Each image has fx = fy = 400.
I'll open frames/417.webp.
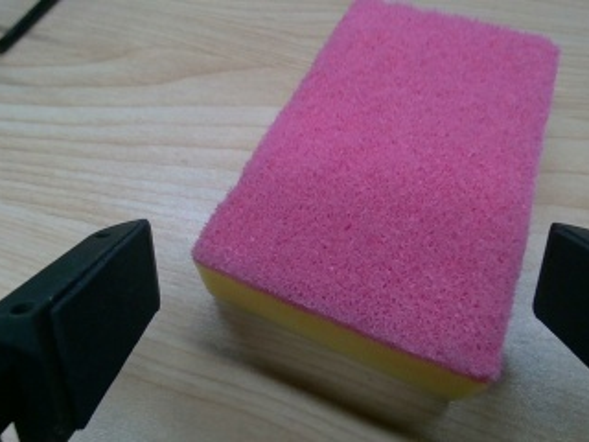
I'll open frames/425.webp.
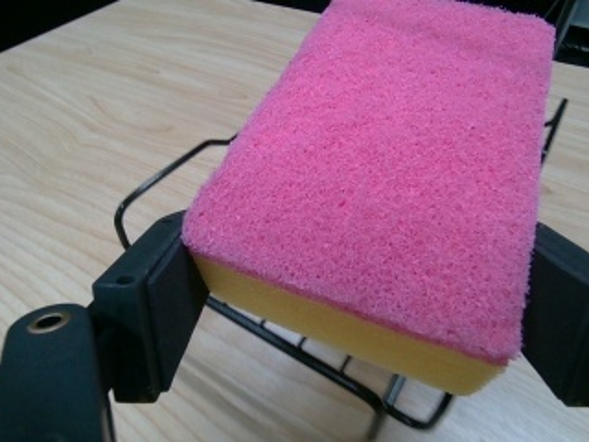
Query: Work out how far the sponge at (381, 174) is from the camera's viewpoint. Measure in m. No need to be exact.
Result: The camera is 0.08 meters from the sponge at (381, 174).
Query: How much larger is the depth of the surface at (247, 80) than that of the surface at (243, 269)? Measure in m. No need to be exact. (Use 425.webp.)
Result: It's 0.27 meters deeper.
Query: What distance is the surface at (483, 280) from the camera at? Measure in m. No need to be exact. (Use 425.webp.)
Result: It's roughly 0.07 meters from the lens.
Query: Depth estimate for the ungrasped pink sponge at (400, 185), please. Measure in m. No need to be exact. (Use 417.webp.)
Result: Looks like 0.10 meters.
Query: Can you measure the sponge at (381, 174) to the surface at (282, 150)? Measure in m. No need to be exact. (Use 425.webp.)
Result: 0.02 meters or so.
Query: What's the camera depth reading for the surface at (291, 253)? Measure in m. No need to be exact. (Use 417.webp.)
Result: 0.09 meters.
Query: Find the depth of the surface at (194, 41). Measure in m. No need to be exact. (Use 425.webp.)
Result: Maybe 0.40 meters.
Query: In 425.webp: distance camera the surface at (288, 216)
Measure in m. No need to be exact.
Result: The surface at (288, 216) sits about 0.08 meters away.
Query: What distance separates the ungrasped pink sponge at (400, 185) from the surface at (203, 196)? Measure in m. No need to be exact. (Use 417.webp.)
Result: My estimate is 0.07 meters.
